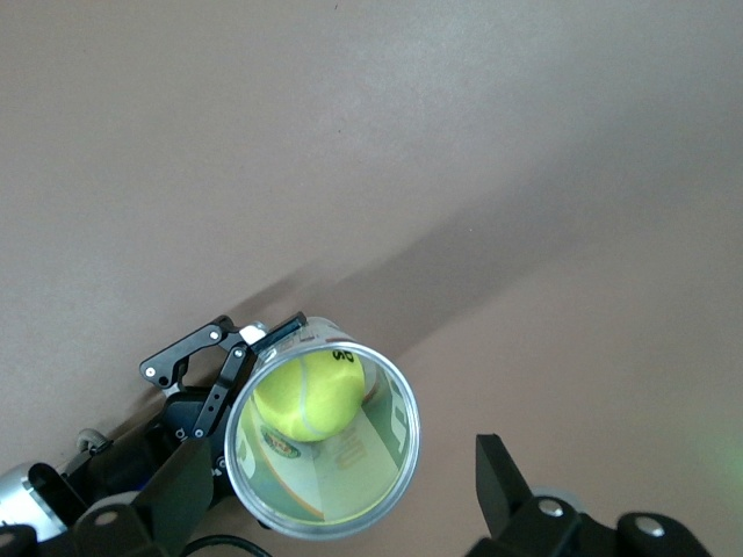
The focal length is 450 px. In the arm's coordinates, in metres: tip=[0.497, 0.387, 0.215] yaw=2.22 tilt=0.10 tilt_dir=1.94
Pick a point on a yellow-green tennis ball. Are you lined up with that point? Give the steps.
Yellow-green tennis ball: at (310, 397)
Spot straight below the gripper: (337, 369)
Error right in the picture ≈ -0.015 m
Error up in the picture ≈ -0.014 m
Picture right, in the arm's axes = (cos(yaw), sin(yaw)) = (cos(2.22), sin(2.22)) = (-0.605, 0.797)
Picture up, in the arm's axes = (-sin(yaw), cos(yaw)) = (-0.797, -0.605)
Move = error right × picture right + error up × picture up = -0.015 × (-0.605, 0.797) + (-0.014) × (-0.797, -0.605) = (0.020, -0.003) m
Target = tip + move = (0.497, 0.387) + (0.020, -0.003) = (0.517, 0.384) m
Distance to move = √(0.020² + (-0.003)²) = 0.02022 m
Lined up (within 0.02 m)? 0.02022 ≥ 0.02, so no
